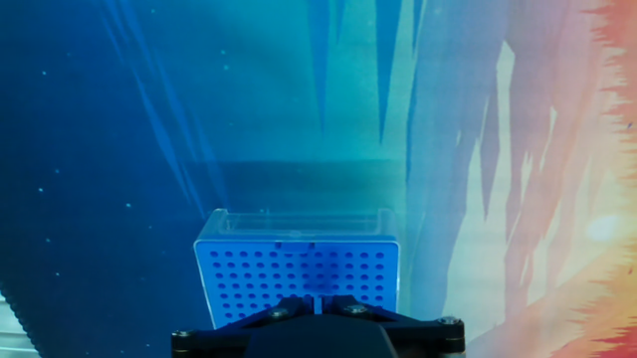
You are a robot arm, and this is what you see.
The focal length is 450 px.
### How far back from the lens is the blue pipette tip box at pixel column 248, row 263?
27.5 cm

